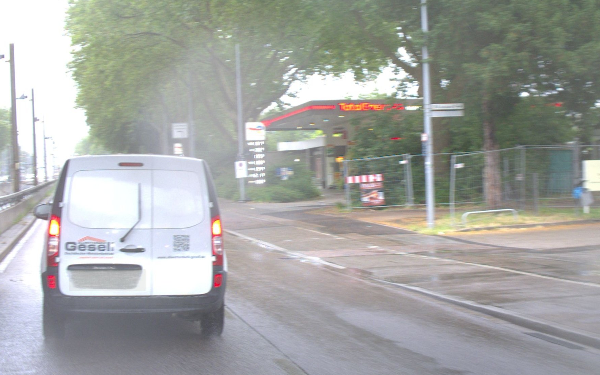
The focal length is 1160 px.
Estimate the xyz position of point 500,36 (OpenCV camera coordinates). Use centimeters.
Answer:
(568, -423, 3290)

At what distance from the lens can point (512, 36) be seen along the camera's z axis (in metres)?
32.0

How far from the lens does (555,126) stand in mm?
48299

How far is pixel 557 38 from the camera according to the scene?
29.4 metres

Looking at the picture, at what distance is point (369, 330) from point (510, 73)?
18177 mm

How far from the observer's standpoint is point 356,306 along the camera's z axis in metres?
14.7

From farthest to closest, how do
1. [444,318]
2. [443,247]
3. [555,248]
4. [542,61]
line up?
1. [542,61]
2. [443,247]
3. [555,248]
4. [444,318]

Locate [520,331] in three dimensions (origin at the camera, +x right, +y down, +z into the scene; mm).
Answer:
(2341, 1521, 12356)

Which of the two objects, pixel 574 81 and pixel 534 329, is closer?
pixel 534 329

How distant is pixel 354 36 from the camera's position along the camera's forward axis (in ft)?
179

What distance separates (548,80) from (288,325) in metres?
19.1

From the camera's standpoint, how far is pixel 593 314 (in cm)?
1272

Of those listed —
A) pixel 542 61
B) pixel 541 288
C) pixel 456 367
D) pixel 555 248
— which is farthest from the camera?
pixel 542 61

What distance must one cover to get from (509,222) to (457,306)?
17006mm

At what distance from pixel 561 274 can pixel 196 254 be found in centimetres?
913

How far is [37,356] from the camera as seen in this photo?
1025 cm

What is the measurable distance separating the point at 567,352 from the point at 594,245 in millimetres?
14714

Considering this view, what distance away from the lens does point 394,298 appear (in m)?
15.4

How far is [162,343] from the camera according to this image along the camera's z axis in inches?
426

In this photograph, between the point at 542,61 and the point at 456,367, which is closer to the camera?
the point at 456,367

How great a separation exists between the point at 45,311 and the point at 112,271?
666mm

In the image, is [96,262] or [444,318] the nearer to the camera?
[96,262]

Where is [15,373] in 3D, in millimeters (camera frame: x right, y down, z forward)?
(-2371, 1540, 9682)
